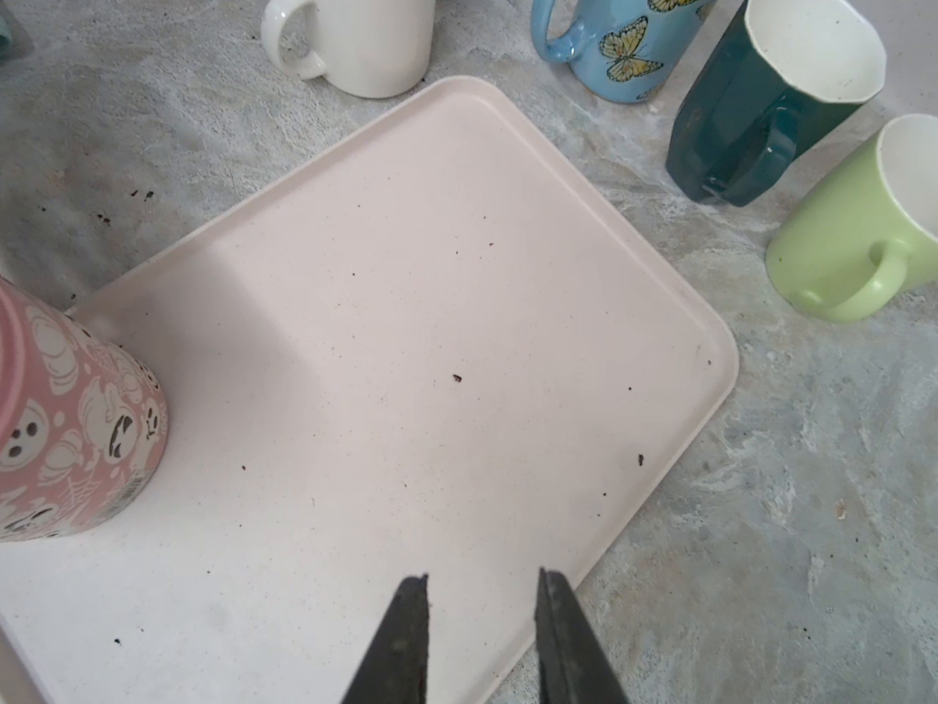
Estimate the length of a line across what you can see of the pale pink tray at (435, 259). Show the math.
Real size ≈ 27.6 cm
Opposite edges: (130, 273), (512, 665)
Size in pixels = √((512 − 130)² + (665 − 273)²) = 547 px
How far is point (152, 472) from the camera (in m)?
0.248
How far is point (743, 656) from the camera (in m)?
0.267
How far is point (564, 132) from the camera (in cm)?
36.8
